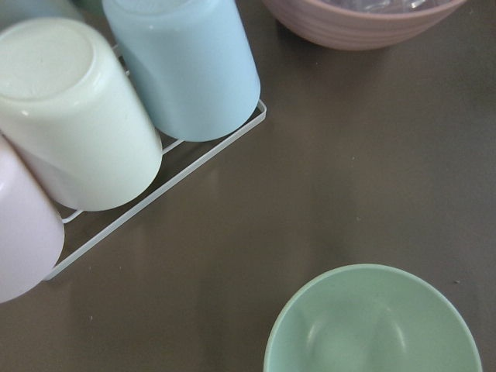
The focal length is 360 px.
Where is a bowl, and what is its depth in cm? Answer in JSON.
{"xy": [360, 318], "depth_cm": 27.7}
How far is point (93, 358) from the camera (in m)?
0.272
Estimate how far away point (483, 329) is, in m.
0.281
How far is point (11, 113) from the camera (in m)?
0.143
